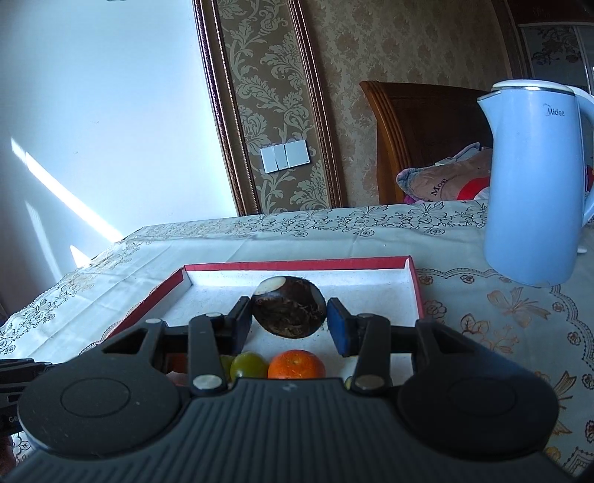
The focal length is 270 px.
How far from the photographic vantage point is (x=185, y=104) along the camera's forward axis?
83.4 centimetres

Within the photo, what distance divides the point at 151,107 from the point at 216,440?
1.017 meters

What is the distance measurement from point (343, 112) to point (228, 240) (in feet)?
2.698

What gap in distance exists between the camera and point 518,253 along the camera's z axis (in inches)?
9.47

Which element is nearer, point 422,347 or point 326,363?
point 422,347

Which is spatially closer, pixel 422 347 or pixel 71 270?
pixel 422 347

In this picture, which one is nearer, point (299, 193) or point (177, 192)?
point (177, 192)

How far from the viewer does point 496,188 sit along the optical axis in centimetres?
26.5

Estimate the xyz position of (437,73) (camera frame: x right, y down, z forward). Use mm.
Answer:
(862, -930, 1224)

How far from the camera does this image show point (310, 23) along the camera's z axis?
88.7 cm

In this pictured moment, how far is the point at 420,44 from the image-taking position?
1.131 metres

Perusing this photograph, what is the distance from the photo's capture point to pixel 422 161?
1112 mm

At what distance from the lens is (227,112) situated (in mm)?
851

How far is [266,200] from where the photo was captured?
0.995 metres

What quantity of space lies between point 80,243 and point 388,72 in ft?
5.031

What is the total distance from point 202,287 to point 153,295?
7.7 cm

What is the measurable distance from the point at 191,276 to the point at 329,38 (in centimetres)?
110.5

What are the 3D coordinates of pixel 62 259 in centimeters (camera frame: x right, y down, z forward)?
(-89.3, 9.5, 81.8)

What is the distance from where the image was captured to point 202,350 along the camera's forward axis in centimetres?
7.0

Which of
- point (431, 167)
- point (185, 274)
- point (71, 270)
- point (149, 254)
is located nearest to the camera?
point (185, 274)

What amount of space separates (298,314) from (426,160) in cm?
123.3

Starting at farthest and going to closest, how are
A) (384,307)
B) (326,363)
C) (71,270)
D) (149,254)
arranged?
(71,270)
(149,254)
(384,307)
(326,363)

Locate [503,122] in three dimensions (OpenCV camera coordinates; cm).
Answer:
(24.3, -12.7, 22.2)
